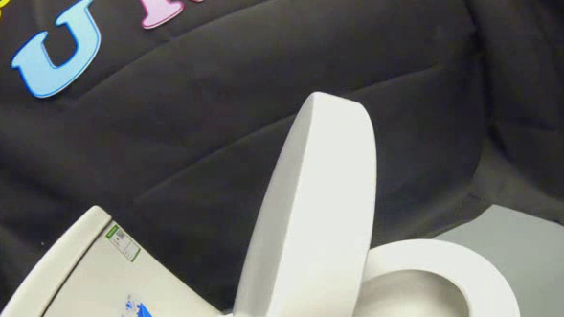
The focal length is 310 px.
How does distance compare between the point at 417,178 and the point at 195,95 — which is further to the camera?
the point at 417,178

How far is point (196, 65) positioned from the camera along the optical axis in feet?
2.305

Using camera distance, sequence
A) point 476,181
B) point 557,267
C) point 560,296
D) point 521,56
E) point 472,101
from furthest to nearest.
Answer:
point 476,181, point 472,101, point 521,56, point 557,267, point 560,296

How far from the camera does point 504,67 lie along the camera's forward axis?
710 millimetres

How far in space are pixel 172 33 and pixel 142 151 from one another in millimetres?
343

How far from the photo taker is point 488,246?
2.114 feet

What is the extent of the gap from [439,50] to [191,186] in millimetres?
765

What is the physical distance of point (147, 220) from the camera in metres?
0.772

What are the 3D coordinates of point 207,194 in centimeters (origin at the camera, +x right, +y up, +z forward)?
(-18.9, -9.7, 77.6)

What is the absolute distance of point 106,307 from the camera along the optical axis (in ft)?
0.956

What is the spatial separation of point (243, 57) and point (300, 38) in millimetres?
138

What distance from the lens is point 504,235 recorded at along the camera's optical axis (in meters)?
0.656

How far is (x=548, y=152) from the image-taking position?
26.13 inches

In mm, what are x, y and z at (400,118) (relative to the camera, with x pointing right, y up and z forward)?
(298, 133, 776)

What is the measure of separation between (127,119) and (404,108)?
2.254ft

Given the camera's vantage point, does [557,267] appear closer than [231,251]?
Yes

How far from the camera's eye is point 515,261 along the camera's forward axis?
548mm

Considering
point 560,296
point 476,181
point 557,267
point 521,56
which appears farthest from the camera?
point 476,181

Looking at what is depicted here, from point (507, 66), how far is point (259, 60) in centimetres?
66.6

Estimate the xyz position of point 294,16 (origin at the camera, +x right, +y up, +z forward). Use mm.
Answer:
(12, 404, 694)

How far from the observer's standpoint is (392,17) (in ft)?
2.324

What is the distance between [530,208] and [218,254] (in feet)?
3.020

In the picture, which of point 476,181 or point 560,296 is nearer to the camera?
point 560,296
